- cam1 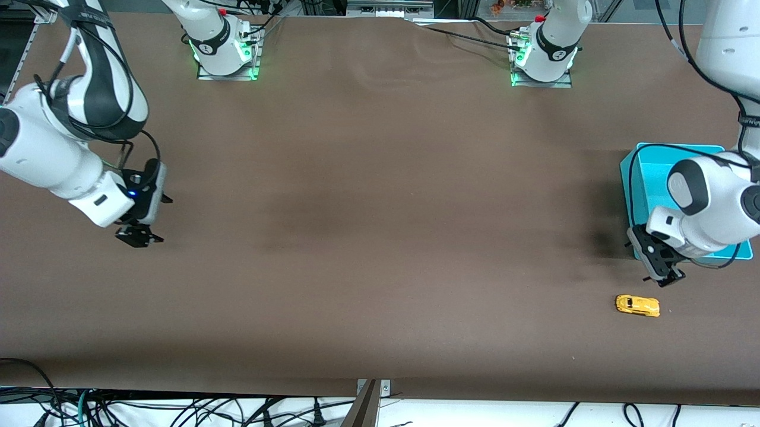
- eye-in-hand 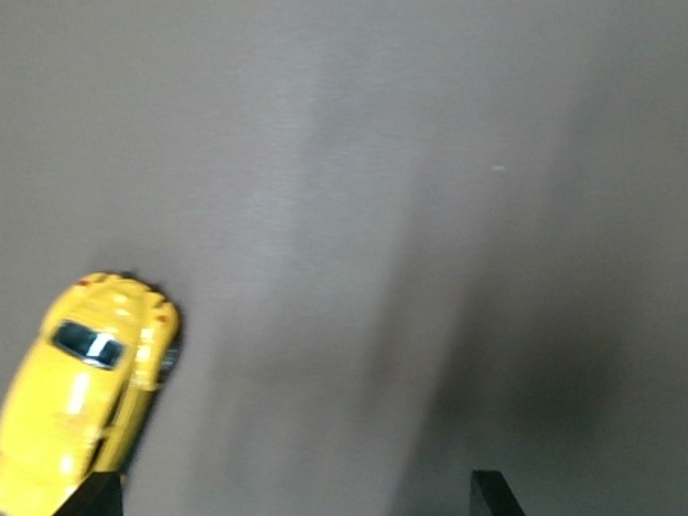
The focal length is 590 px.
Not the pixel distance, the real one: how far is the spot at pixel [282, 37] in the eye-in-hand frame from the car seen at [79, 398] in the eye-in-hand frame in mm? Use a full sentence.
Taking depth into account, the spot at pixel [282, 37] in the eye-in-hand frame and the car seen at [79, 398] in the eye-in-hand frame are 153 mm apart.

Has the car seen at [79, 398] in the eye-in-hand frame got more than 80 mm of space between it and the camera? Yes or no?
yes

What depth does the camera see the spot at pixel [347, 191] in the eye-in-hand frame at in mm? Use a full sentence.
Relative to the camera, the spot at pixel [347, 191] in the eye-in-hand frame sits at a depth of 228 mm.

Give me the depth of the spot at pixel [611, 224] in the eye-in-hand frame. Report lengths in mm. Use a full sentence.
Relative to the camera, the spot at pixel [611, 224] in the eye-in-hand frame sits at a depth of 221 mm.

